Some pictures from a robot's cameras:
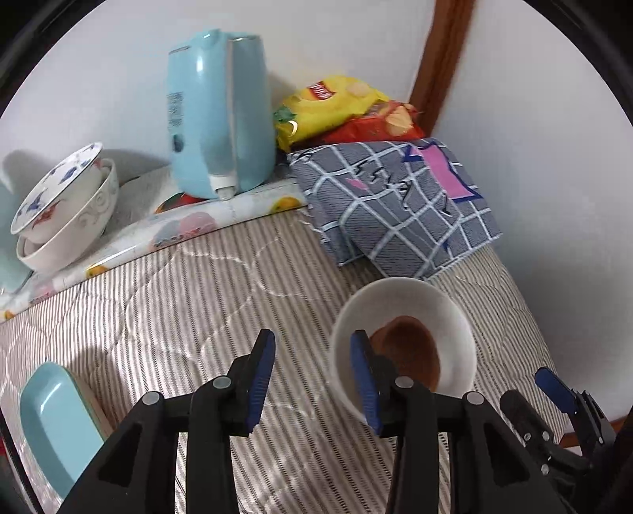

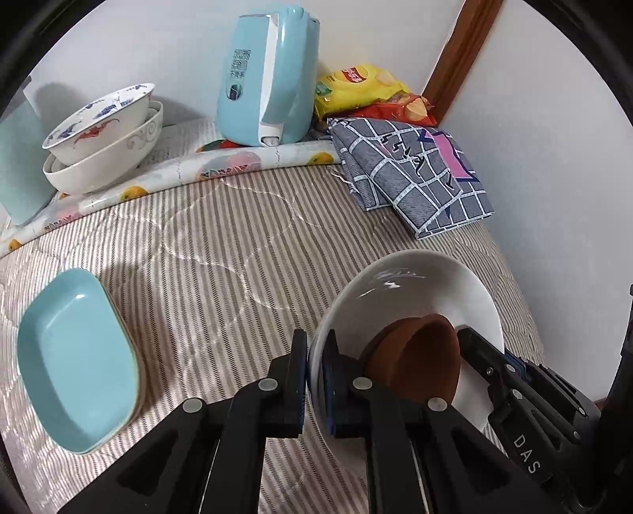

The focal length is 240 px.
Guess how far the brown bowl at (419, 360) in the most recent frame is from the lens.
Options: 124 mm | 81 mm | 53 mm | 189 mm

124 mm

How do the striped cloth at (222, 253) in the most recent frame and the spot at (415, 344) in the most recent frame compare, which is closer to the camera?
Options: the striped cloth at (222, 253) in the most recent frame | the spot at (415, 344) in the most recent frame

the spot at (415, 344) in the most recent frame

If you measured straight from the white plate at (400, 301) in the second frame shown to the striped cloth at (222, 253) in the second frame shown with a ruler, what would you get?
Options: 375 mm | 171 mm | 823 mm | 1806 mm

171 mm

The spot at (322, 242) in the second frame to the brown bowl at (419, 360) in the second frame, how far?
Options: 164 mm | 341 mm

164 mm

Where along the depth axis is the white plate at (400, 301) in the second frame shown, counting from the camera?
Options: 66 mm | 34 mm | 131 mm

131 mm

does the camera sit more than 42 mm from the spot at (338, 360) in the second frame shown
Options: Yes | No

Yes

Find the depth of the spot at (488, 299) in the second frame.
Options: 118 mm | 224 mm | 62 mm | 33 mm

118 mm

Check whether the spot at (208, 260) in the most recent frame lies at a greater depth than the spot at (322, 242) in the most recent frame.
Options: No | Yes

No

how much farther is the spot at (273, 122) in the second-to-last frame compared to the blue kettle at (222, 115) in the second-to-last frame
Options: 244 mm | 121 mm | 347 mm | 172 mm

121 mm

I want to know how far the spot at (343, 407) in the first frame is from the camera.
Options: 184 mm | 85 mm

184 mm

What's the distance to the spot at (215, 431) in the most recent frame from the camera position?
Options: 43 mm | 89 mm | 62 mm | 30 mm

62 mm

